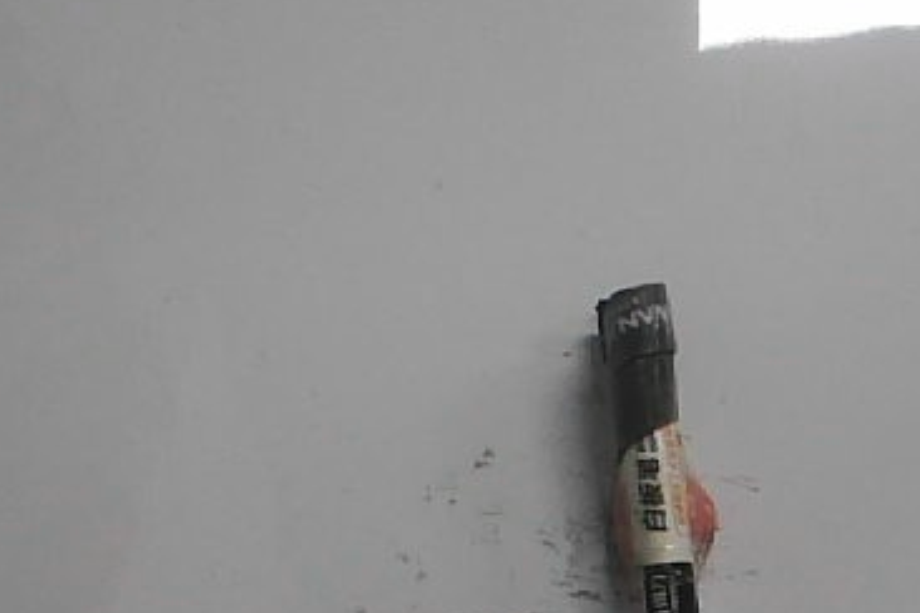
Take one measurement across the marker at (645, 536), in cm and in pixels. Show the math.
Actual size: about 2.1 cm
Edge pixels: (618, 539), (691, 533)
Size in pixels = sqrt((691 - 618)^2 + (539 - 533)^2) = 73 px
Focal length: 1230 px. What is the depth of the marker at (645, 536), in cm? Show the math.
Distance = focal length * actual size / size in pixels = 1230 * 2.1 / 73 = 35.4 cm
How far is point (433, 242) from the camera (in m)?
0.384
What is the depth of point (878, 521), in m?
0.356
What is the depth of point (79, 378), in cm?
38.0
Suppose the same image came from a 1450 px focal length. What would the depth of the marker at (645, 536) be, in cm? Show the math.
Distance = focal length * actual size / size in pixels = 1450 * 2.1 / 73 = 41.7 cm
